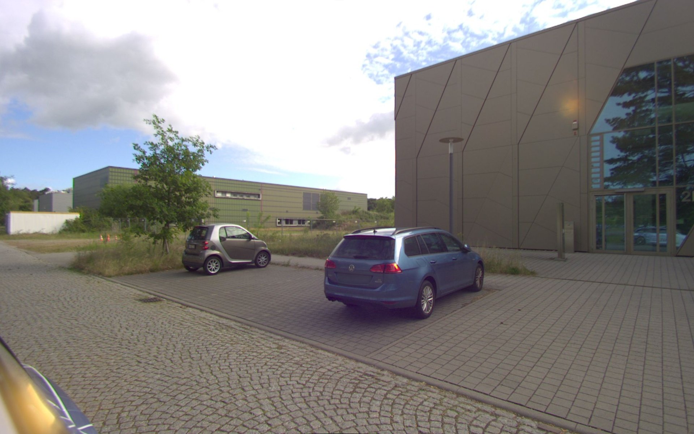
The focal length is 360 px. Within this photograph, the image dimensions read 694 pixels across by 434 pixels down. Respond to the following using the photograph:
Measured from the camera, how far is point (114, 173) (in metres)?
57.9

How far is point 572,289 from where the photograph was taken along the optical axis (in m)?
7.90

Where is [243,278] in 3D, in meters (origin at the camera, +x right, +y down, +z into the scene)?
(-2.87, 1.78, 10.55)

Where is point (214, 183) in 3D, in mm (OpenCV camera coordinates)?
(-24932, -6218, 70957)

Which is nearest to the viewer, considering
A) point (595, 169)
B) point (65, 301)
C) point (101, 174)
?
point (65, 301)

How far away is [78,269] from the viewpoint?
12875 mm

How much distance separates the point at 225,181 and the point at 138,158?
61.1 meters

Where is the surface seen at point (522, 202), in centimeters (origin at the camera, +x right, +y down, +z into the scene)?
(853, -62, 1698)

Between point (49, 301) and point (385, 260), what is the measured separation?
691cm

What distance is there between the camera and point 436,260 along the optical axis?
20.7 feet

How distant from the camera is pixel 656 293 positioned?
7390 mm

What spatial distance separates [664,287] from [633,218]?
7.81 meters

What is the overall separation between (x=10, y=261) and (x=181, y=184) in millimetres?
9016

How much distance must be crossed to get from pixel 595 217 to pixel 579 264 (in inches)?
179

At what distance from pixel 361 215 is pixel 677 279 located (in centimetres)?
7075

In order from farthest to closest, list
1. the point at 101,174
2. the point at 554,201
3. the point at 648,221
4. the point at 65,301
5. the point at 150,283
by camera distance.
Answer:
the point at 101,174 → the point at 554,201 → the point at 648,221 → the point at 150,283 → the point at 65,301

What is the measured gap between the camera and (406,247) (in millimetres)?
5808

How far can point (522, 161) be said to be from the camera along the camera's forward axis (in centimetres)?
1703

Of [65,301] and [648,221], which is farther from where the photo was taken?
[648,221]

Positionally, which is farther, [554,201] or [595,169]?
[554,201]

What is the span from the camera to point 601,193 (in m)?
15.0

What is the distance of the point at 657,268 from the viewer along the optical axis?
35.3 feet

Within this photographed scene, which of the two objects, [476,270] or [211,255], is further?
[211,255]
